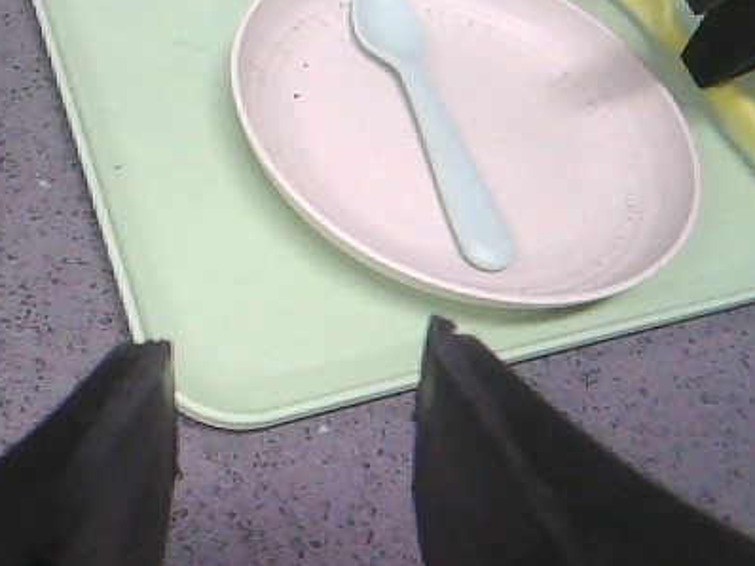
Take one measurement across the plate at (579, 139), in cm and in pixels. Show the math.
Real size ≈ 19.3 cm
Opposite edges: (245, 20), (683, 239)
Size in the image = √((683 − 245)² + (239 − 20)²) = 490 px
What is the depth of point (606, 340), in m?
0.356
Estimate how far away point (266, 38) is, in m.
0.400
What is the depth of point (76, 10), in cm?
40.5
